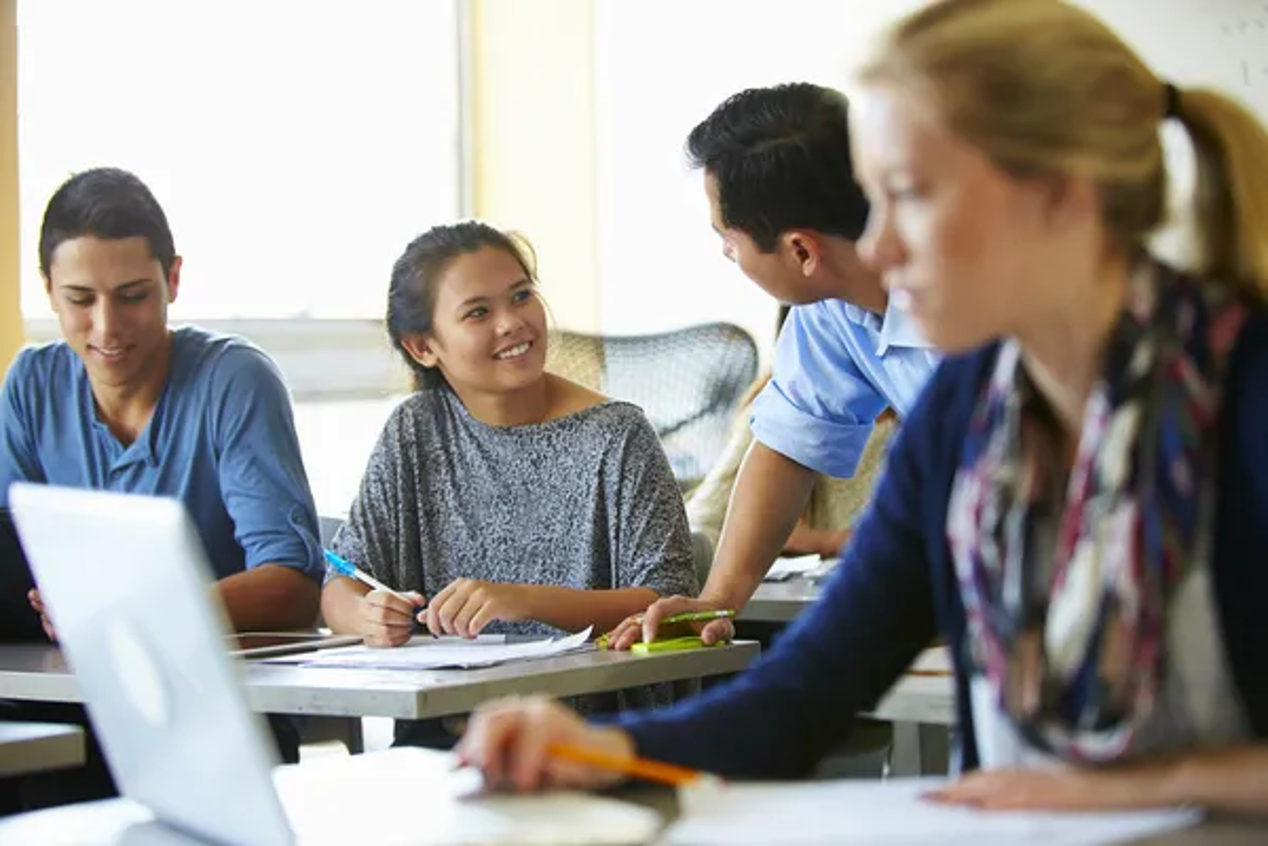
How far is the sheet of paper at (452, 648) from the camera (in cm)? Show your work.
Opposite edges: (274, 660), (589, 640)
Actual span ≈ 38.0 cm
Span in pixels = √((589 − 274)² + (660 − 640)²) = 316 px
Focal length ≈ 1890 px
Distance from the camera = focal length × actual span ÷ span in pixels = 1890 × 38.0 ÷ 316 = 227.3 cm
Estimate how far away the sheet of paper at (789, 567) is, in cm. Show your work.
Opposite edges: (768, 570), (820, 565)
Actual span ≈ 9.7 cm
Span in pixels = √((820 − 768)² + (570 − 565)²) = 52 px
Distance from the camera = focal length × actual span ÷ span in pixels = 1890 × 9.7 ÷ 52 = 352.6 cm
